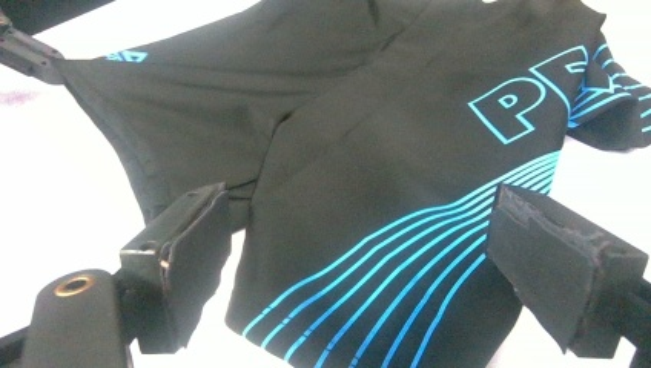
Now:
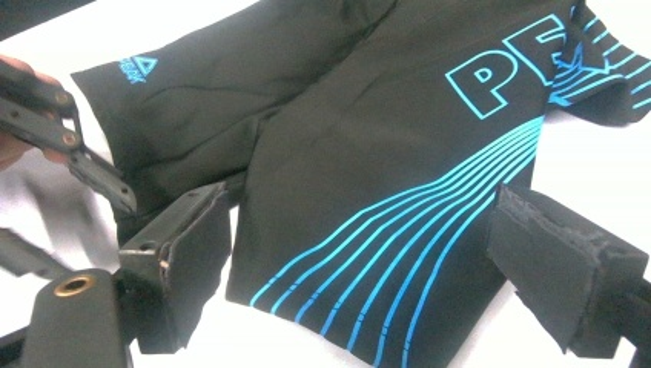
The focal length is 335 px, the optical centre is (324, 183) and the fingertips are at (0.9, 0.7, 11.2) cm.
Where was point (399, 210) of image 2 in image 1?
[411, 235]
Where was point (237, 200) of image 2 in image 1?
[244, 224]
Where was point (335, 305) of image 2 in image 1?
[328, 346]
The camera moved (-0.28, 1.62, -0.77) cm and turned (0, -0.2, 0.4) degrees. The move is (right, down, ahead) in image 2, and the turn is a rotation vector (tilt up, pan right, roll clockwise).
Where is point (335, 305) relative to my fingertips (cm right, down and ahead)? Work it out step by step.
Match in image 1: (328, 346)
Lens distortion: small
Corrected for the turn = (328, 346) rotated by (0, 0.2, -0.4) degrees = (330, 346)
Disparity in y = 346 - 305 = 41 px
Pixels from centre = 346 - 183 = 163 px
Depth = (focal length * move down - pixels from centre * move ahead) / disparity = (335 * 1.62 - 163 * (-0.77)) / 41 = (542.7 - (-125.51)) / 41 = 668.21 / 41 = 16.3 cm
Right of the camera = (x - centre x) * depth / focal length = (335 - 324) * 16.3 / 335 = 0.5 cm
Down from the camera = (y - centre y) * depth / focal length = (305 - 183) * 16.3 / 335 = 5.9 cm
From the fingertips = (right, down, depth) - fingertips = (0.5, 5.9, 16.3) - (0.9, 0.7, 11.2) = (-0.4, 5.2, 5.1) cm
If I closed now, would that point be between the fingertips? no
